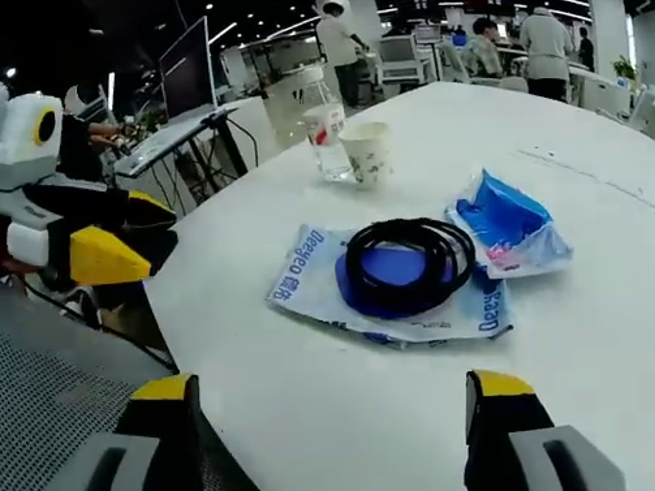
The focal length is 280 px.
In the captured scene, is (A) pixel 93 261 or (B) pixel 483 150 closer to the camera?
(A) pixel 93 261

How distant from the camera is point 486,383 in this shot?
0.271ft

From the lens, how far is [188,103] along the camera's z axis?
0.576 metres

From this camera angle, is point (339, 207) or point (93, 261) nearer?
point (93, 261)

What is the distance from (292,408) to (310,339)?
60 millimetres

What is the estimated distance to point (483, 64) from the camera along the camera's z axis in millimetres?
1633

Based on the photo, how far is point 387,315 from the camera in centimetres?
20.7

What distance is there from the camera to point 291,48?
4483 millimetres

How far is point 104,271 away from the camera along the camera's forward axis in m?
0.104

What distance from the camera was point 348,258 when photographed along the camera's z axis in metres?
0.243

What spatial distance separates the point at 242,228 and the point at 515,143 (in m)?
0.483

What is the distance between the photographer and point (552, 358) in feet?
0.458

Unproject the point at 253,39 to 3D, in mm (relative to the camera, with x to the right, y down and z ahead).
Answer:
(-1521, -4266, 4375)

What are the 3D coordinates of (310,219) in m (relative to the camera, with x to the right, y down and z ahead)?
(-0.021, -0.033, 0.348)

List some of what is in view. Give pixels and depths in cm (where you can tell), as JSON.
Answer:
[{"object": "blue packet", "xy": [313, 279], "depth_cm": 25.8}, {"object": "round white table", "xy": [638, 344]}, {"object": "paper cup", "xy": [366, 154], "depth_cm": 32.2}, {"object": "smaller blue pouch", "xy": [501, 220], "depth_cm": 22.7}, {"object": "black cable coil", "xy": [410, 263]}]

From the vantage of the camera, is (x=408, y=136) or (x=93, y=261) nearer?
(x=93, y=261)

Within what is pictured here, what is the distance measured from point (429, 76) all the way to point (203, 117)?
9.188ft

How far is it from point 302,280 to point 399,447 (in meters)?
0.169
